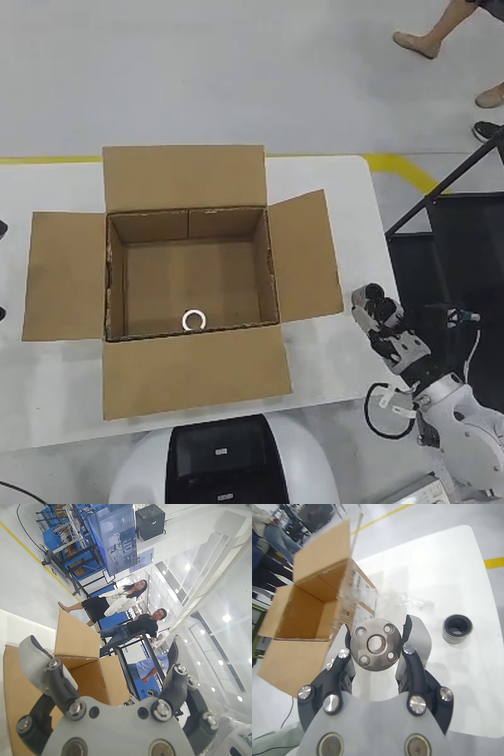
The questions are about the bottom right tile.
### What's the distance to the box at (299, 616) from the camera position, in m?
0.460m

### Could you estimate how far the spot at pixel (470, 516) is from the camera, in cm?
101.7cm

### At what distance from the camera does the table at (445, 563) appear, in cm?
33.7cm

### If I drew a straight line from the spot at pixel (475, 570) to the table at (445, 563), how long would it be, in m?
0.087m

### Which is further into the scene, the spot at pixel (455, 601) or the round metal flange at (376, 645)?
The round metal flange at (376, 645)

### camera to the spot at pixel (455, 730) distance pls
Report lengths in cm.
22.8cm

